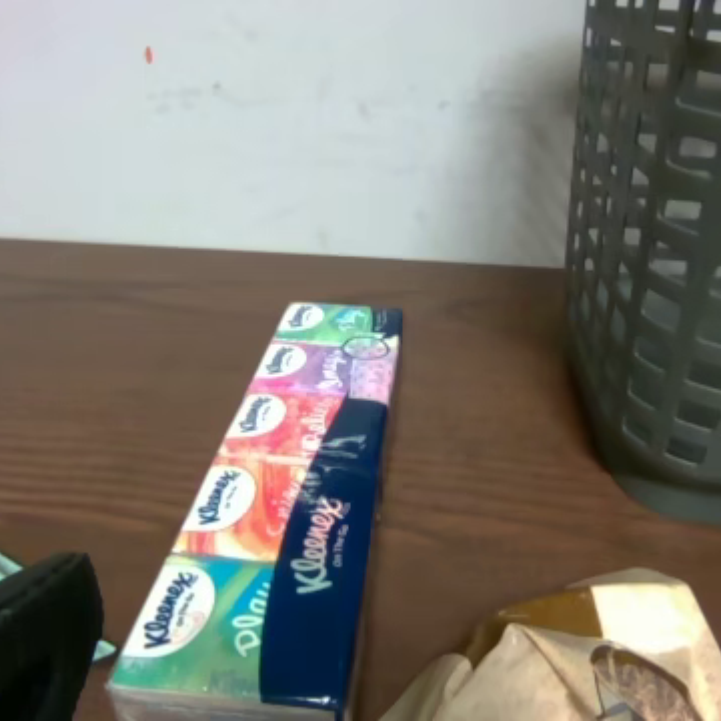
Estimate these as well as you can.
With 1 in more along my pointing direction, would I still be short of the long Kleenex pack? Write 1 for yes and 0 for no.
1
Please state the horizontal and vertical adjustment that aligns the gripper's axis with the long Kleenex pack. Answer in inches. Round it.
2 to the left and 4 down
